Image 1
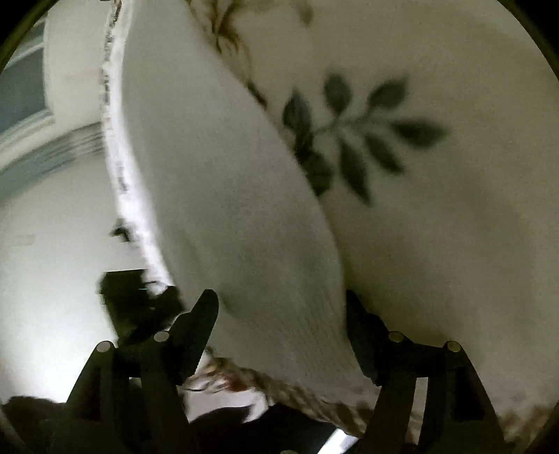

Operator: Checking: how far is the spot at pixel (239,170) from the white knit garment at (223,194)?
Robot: 0.021 m
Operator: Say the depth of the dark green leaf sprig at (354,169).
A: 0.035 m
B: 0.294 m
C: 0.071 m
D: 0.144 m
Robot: C
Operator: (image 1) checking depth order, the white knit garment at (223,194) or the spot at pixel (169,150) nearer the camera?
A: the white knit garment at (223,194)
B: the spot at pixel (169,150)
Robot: A
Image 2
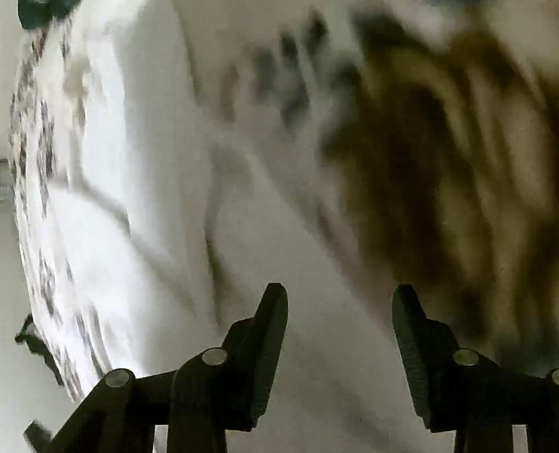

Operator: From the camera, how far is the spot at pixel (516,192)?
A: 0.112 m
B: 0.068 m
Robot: A
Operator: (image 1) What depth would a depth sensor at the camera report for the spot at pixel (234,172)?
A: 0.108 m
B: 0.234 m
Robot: A
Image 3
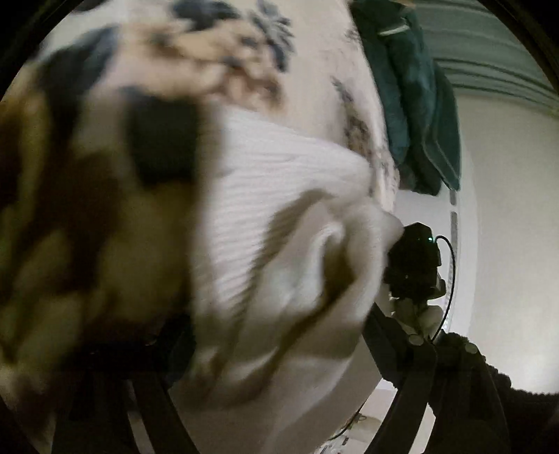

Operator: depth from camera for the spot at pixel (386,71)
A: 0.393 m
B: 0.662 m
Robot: A
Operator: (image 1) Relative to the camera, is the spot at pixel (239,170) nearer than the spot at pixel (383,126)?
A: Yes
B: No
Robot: B
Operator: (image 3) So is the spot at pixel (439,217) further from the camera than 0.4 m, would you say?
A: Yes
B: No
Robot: A
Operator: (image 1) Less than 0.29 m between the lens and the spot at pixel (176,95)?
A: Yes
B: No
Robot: A
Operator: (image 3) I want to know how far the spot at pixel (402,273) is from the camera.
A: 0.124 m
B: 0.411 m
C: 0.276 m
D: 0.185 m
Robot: C
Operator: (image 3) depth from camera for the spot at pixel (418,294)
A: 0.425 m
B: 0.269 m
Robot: B
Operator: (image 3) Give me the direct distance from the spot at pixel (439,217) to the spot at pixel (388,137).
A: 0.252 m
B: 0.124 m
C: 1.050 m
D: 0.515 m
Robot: D
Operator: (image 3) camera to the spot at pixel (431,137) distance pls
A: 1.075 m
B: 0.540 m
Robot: B
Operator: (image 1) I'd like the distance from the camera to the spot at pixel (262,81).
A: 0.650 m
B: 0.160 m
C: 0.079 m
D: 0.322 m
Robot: C
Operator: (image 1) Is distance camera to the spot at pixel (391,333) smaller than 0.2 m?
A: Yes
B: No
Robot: A
